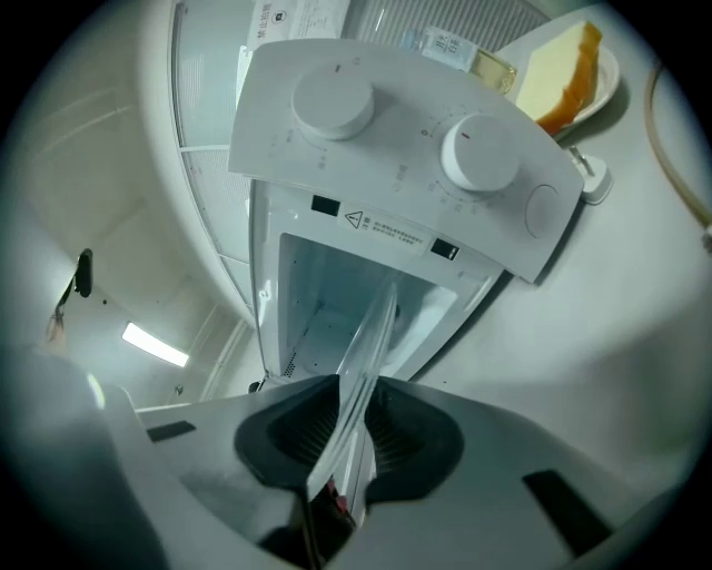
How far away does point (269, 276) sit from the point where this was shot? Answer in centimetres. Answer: Roughly 15.9 cm from the viewpoint.
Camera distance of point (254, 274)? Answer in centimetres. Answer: The camera is 16.2 cm from point (254, 274).
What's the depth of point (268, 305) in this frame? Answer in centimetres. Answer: Its depth is about 18.7 cm.
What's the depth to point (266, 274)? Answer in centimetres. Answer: It's roughly 15.9 cm from the lens.
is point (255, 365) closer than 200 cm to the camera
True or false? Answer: false
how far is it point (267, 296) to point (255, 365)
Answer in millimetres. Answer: approx 3561 mm
